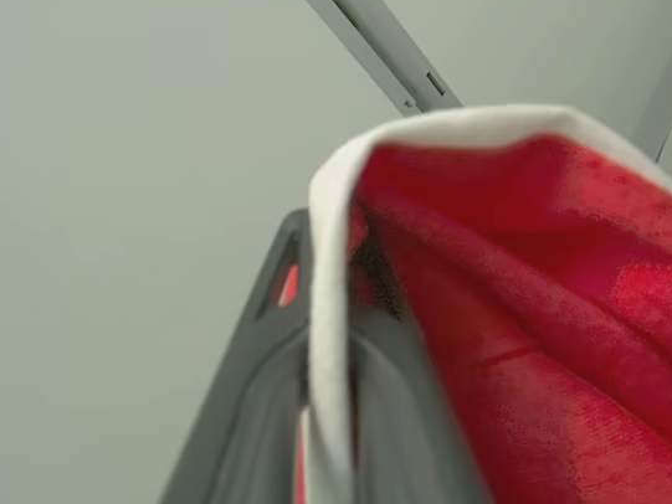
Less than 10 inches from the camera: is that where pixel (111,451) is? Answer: Nope.
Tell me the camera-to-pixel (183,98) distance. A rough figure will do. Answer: Around 22 inches.
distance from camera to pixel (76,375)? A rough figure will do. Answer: Around 19 inches.
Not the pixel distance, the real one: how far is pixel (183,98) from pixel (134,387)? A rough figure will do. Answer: Around 10 inches.
